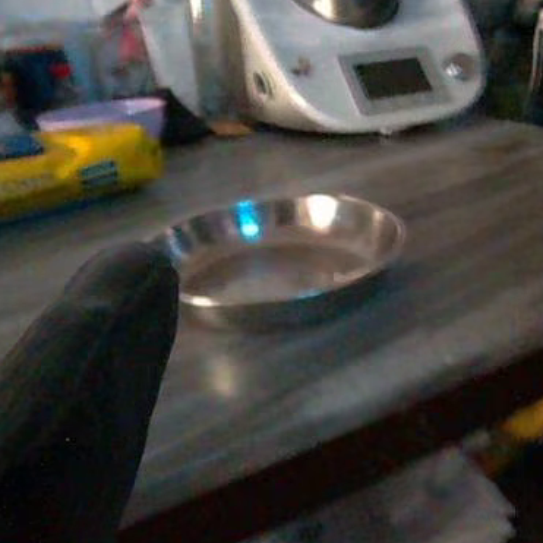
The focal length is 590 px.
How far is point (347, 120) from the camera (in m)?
0.655
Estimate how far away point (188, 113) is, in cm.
76.1
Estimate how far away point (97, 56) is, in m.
0.769
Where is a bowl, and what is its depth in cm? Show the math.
Position in the image: (141, 110)
Edge pixels: (54, 110), (163, 119)
Size in the image = sqrt((163 - 54)^2 + (119 - 110)^2) = 109 px
Physical size ≈ 13.3 cm
Depth = focal length * physical size / size in the image = 590 * 13.3 / 109 = 72.0 cm
